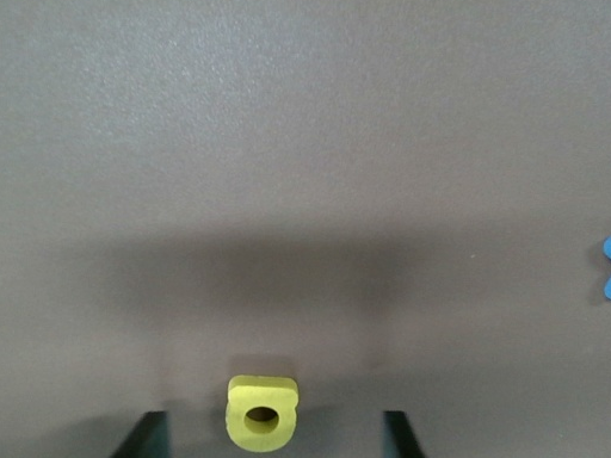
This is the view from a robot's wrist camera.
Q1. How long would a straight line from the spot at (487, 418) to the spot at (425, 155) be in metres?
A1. 0.101

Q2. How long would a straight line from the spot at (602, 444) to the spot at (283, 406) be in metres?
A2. 0.130

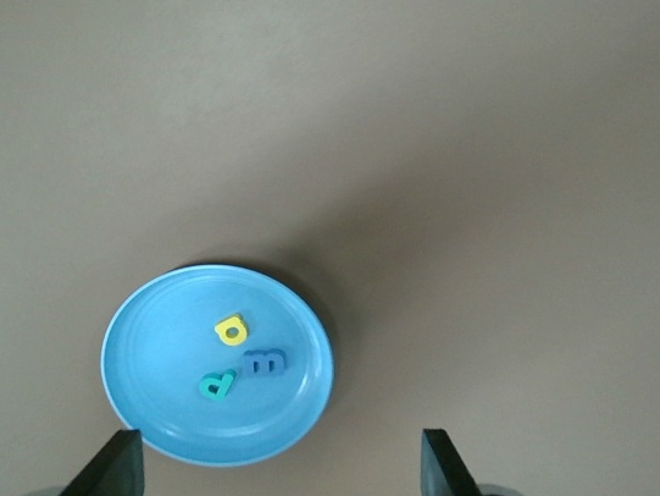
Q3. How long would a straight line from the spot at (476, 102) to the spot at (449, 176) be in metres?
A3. 0.061

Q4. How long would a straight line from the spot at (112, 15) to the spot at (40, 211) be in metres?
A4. 0.162

